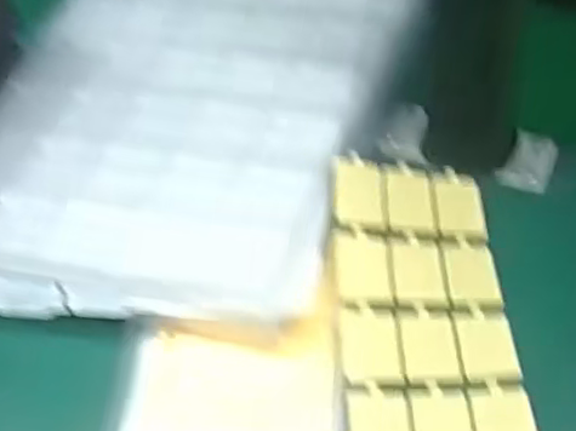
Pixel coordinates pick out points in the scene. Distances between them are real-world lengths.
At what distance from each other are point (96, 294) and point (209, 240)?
0.201 ft

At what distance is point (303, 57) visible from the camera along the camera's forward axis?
0.48 m

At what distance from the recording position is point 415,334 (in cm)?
36.8

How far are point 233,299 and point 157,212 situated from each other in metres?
0.07

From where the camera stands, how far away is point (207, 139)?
43.9 cm

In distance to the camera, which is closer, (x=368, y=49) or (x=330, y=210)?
(x=330, y=210)

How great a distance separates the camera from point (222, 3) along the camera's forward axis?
518 millimetres

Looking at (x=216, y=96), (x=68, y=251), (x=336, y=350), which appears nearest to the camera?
(x=336, y=350)

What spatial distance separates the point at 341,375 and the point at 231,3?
273 mm

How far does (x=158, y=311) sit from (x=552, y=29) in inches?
41.30

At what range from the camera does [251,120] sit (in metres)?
0.44

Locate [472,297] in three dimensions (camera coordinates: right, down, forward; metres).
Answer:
(0.093, 0.041, 0.383)

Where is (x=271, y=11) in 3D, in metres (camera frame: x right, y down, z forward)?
(-0.010, -0.129, 0.508)

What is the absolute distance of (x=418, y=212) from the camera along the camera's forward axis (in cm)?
40.7

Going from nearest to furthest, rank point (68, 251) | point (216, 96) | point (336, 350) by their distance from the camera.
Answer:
point (336, 350), point (68, 251), point (216, 96)

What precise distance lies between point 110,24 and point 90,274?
201 mm

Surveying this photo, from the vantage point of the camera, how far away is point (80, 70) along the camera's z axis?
0.50m

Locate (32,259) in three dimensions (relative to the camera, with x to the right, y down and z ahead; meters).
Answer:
(-0.129, 0.023, 0.403)

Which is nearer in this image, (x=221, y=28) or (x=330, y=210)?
(x=330, y=210)

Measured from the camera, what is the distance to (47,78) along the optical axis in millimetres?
499

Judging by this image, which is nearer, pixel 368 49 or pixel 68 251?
pixel 68 251

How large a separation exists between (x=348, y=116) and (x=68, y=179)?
0.517ft

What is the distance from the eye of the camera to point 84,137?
45.8cm
